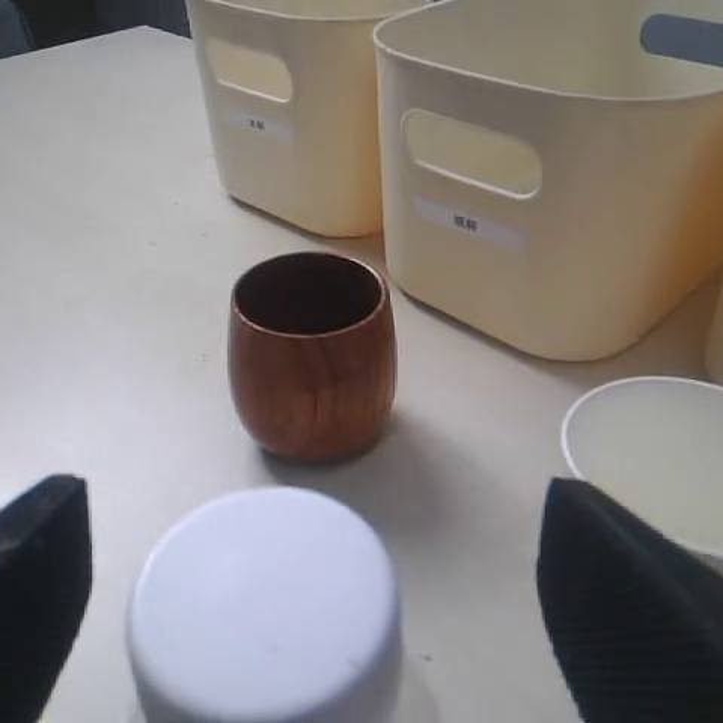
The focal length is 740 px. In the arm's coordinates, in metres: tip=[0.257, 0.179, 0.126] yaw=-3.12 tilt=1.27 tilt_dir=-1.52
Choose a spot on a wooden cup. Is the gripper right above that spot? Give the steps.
Wooden cup: at (306, 413)
Going straight down, the gripper lands at: (319, 527)
Error right in the image ≈ -0.012 m
Error up in the image ≈ 0.142 m
Image right, in the arm's axes = (cos(yaw), sin(yaw)) = (cos(-3.12), sin(-3.12)) = (-1.000, -0.022)
Image up, in the arm's axes = (-sin(yaw), cos(yaw)) = (0.022, -1.000)
Move = error right · image right + error up · image up = -0.012 · (-1.000, -0.022) + 0.142 · (0.022, -1.000) = (0.015, -0.142) m
Target = tip + move = (0.257, 0.179) + (0.015, -0.142) = (0.272, 0.037) m
Distance to move = √(0.015² + (-0.142)²) = 0.143 m
Lined up (within 0.02 m)? 0.143 ≥ 0.02, so no
